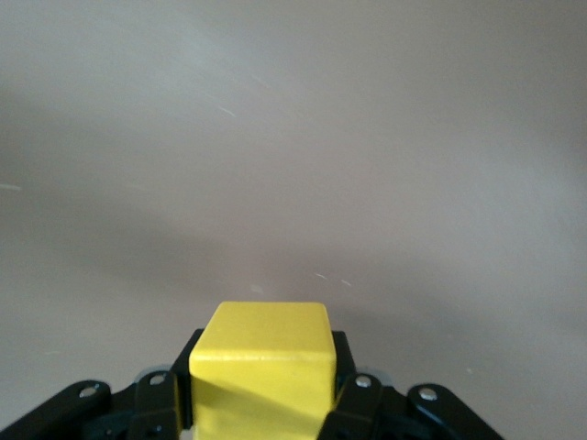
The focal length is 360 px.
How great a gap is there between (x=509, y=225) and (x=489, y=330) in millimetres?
87

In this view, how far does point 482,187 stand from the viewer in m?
0.272

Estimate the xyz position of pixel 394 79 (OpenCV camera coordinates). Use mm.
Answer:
(74, -106, 263)

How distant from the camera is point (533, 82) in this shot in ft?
0.851

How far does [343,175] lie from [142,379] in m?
0.202

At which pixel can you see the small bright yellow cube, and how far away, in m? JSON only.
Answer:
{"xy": [263, 371], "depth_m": 0.117}

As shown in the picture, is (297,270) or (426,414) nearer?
(426,414)

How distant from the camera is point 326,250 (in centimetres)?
28.4

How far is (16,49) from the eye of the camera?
26.9 cm

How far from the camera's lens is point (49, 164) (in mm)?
281

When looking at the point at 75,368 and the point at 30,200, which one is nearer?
the point at 30,200

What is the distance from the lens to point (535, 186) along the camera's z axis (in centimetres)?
27.0

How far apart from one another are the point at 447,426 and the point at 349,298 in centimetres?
19.6

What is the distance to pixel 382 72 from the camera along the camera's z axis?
0.262 meters

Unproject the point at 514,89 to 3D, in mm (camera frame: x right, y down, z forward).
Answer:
(162, -98, 261)

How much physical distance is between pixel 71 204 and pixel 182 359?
0.718ft

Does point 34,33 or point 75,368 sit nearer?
point 34,33

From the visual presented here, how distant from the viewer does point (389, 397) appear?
0.112 metres
